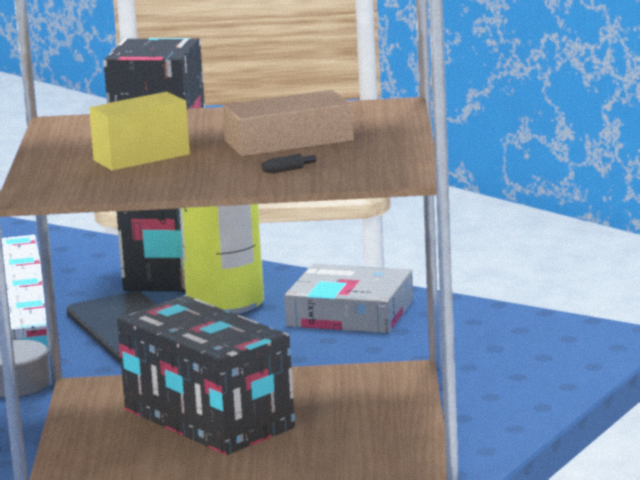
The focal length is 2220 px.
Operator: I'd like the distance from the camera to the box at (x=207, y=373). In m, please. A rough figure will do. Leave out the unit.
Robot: 1.6
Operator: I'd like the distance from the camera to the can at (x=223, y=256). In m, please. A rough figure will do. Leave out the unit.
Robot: 1.8
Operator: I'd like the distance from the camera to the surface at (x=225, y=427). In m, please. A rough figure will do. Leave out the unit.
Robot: 1.6
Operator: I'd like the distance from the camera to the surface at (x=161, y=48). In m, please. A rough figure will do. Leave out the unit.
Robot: 1.9
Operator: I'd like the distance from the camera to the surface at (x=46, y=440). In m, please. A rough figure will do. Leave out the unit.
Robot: 1.6
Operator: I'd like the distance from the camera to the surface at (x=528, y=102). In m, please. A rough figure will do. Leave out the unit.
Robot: 4.5
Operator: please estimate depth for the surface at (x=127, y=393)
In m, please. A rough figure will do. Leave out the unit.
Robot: 1.7
